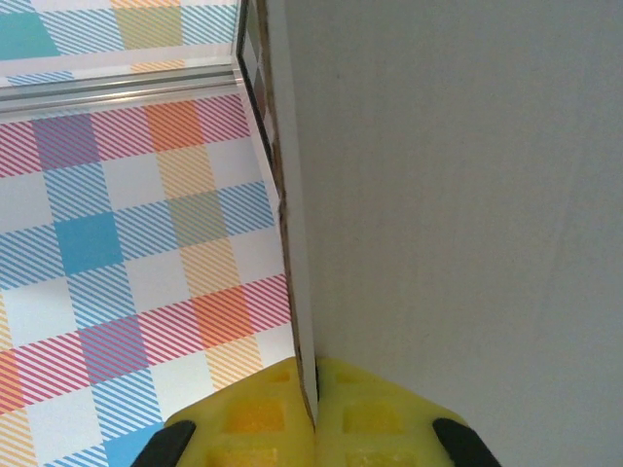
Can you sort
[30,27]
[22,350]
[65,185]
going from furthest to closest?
1. [65,185]
2. [22,350]
3. [30,27]

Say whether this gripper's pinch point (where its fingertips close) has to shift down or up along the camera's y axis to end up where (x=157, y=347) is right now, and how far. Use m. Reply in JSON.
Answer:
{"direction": "down", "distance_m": 0.148}

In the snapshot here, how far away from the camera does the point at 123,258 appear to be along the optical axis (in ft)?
2.046

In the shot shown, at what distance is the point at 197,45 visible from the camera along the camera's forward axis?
61.5cm

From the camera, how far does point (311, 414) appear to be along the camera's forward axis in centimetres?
6.5

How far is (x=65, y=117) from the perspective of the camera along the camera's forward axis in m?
0.633

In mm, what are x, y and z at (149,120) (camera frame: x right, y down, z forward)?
(-277, -202, 669)

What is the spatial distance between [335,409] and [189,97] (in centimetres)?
71.9

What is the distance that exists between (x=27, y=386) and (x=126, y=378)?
134mm

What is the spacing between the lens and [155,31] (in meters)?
0.559

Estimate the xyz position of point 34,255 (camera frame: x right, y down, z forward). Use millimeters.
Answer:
(-425, 32, 591)

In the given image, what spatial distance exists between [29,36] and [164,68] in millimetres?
191

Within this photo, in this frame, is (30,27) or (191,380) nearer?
(30,27)

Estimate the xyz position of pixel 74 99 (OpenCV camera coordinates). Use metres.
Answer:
(-0.385, -0.224, 0.627)

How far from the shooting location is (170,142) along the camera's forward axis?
674 mm

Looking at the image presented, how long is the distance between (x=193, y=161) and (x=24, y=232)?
284 millimetres

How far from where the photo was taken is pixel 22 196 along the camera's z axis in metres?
0.599

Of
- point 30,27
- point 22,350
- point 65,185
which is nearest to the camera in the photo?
point 30,27

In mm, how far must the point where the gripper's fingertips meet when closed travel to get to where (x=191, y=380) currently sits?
598

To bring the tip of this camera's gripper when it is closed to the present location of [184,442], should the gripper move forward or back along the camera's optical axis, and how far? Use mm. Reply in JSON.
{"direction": "back", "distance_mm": 34}

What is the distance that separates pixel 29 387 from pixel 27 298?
0.433 ft

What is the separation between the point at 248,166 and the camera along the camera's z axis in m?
0.704

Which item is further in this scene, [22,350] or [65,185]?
[65,185]

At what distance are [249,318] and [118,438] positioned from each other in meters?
0.266

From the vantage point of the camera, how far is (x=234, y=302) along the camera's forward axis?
2.164 feet

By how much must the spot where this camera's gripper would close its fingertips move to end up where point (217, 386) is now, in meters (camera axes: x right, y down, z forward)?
(-0.150, 0.217, 0.538)

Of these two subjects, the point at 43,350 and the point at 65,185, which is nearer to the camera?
the point at 43,350
